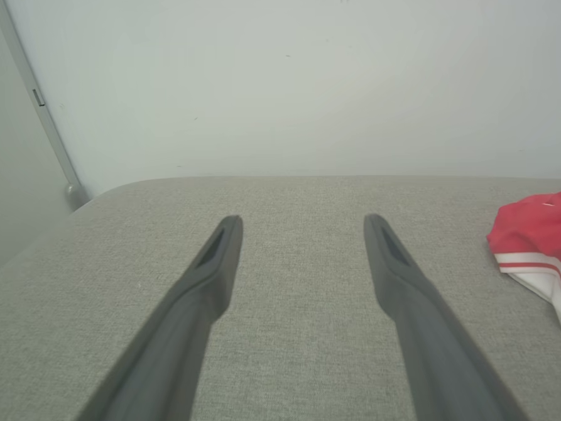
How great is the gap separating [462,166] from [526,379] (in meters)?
0.54

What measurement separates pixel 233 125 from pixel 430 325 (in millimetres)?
652

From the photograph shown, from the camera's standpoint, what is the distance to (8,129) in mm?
634

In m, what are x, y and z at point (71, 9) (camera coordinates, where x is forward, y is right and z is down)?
(0.595, -0.394, -0.381)

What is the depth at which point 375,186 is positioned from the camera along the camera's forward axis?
0.43m

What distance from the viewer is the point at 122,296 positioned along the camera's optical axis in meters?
0.29

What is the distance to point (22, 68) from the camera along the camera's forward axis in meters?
0.65

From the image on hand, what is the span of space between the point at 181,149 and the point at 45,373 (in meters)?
0.55

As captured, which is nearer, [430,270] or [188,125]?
[430,270]

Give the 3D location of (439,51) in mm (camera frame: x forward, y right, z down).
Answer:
(522, 288, -291)

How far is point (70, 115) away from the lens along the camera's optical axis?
0.72 metres

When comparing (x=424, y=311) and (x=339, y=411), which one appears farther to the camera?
(x=339, y=411)

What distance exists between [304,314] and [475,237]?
0.652ft

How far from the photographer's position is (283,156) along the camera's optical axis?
0.68 meters

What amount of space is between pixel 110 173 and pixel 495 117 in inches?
34.29

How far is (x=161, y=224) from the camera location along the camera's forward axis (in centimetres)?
38.7

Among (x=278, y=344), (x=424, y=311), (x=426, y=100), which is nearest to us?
(x=424, y=311)

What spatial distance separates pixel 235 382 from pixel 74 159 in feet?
2.54

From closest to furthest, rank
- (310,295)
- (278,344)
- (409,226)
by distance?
(278,344) → (310,295) → (409,226)

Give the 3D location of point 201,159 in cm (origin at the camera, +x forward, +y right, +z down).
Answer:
(72.5, -17.9, -11.7)

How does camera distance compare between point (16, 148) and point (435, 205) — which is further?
point (16, 148)

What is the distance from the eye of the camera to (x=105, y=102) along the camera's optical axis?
68.9cm

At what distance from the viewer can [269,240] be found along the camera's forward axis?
0.33 m
